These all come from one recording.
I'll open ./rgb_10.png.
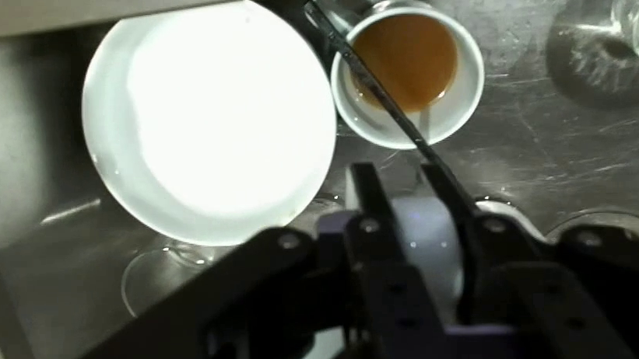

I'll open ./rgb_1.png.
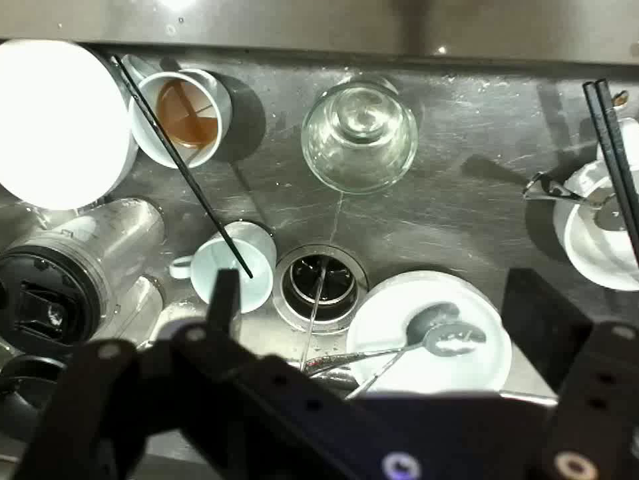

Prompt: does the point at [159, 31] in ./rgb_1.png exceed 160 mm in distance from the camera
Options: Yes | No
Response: Yes

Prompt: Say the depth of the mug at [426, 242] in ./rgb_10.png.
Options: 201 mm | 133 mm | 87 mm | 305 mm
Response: 133 mm

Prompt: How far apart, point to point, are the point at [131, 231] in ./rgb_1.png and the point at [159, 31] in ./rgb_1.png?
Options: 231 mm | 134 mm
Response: 231 mm

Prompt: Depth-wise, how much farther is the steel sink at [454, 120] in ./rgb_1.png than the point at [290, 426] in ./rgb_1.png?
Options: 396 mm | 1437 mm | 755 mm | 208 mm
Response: 396 mm

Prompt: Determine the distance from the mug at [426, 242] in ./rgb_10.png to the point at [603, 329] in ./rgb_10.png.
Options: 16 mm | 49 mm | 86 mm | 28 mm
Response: 49 mm

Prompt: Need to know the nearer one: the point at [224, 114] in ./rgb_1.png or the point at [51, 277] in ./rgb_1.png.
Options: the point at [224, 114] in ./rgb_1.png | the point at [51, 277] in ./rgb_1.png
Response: the point at [51, 277] in ./rgb_1.png

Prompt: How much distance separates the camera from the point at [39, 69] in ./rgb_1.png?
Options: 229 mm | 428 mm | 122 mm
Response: 428 mm

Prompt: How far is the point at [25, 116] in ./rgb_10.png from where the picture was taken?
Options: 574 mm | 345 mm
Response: 345 mm

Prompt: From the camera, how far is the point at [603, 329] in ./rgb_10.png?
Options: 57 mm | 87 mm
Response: 87 mm

